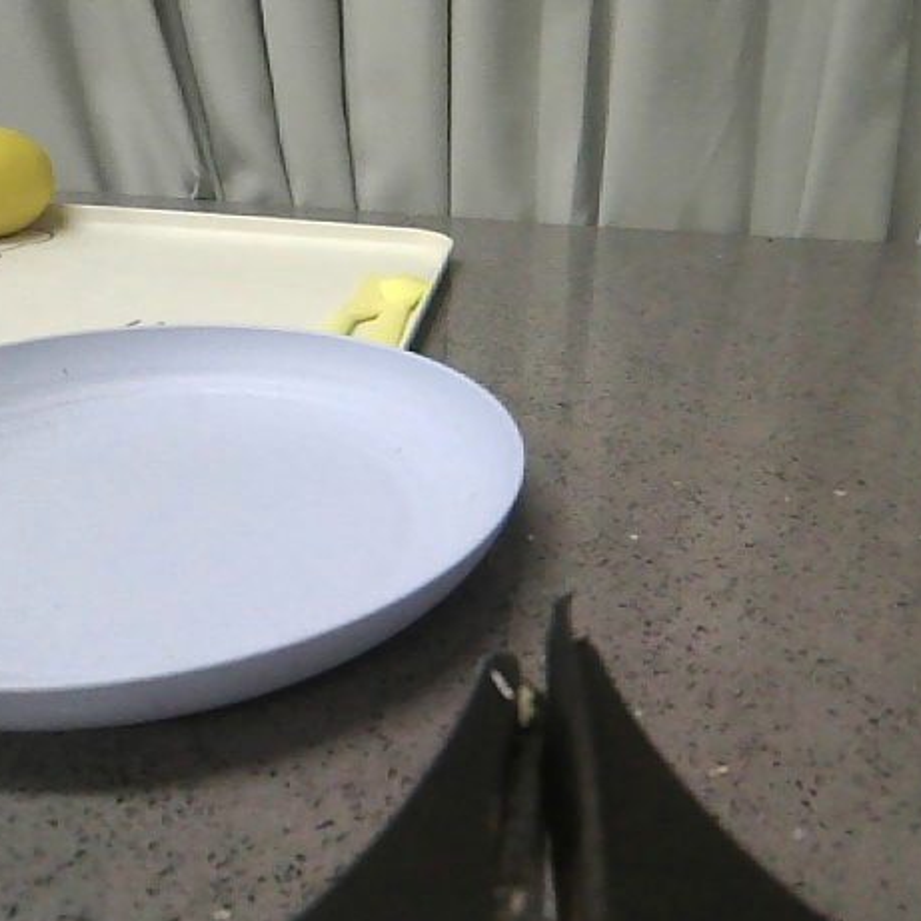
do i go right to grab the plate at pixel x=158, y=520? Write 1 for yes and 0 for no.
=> 0
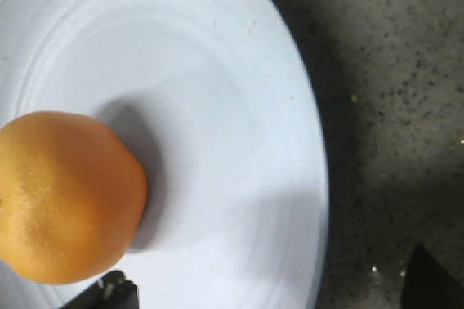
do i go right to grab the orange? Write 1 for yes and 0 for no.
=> 0
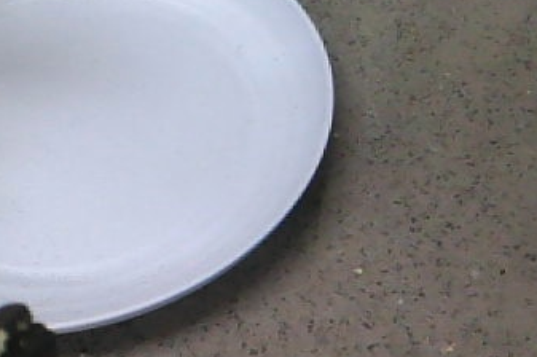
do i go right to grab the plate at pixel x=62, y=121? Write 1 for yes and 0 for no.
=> 0
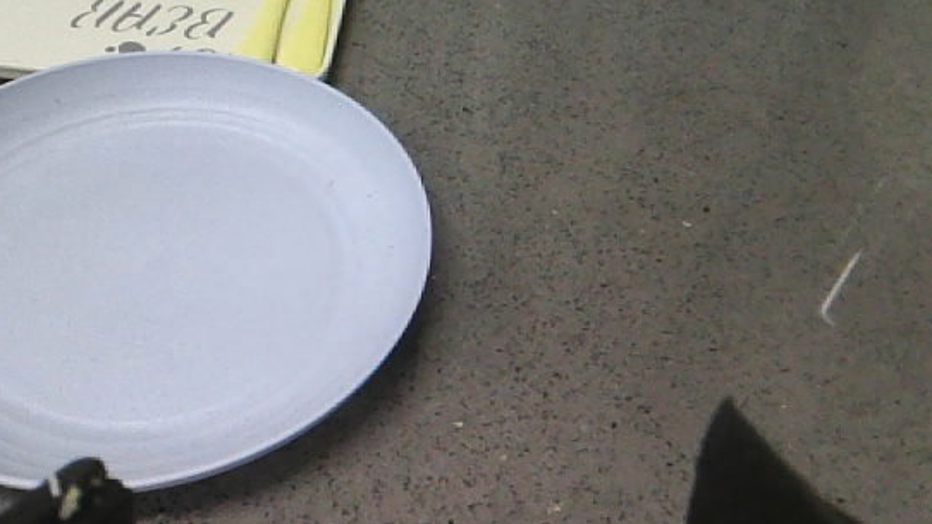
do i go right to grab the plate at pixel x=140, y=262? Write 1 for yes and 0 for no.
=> 0
